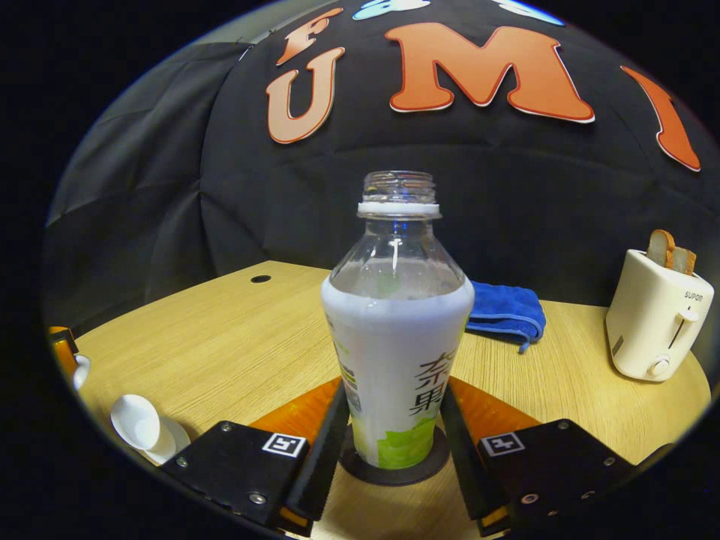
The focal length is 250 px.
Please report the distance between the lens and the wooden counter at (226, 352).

The wooden counter at (226, 352) sits about 11.5 inches away.

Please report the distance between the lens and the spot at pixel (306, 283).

The spot at pixel (306, 283) sits about 21.5 inches away.

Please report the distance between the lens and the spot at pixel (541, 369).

The spot at pixel (541, 369) sits about 7.9 inches away.

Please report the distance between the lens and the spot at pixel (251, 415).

The spot at pixel (251, 415) sits about 7.3 inches away.

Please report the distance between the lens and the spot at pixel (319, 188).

The spot at pixel (319, 188) sits about 20.8 inches away.

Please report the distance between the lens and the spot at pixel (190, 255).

The spot at pixel (190, 255) sits about 29.6 inches away.

